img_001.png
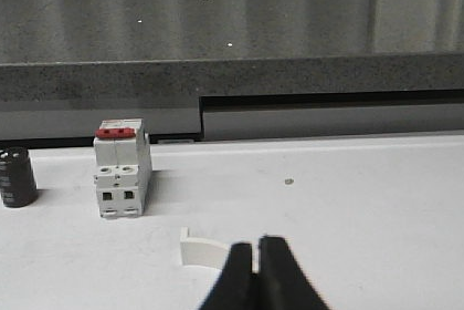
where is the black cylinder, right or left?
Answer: left
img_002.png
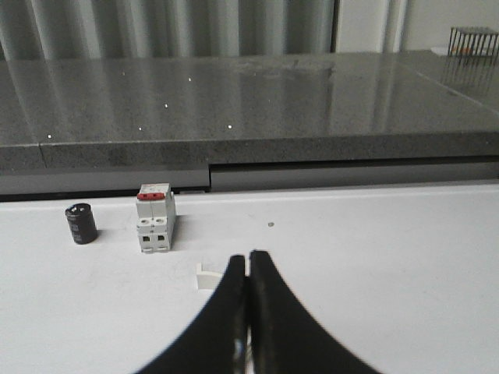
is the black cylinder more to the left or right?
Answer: left
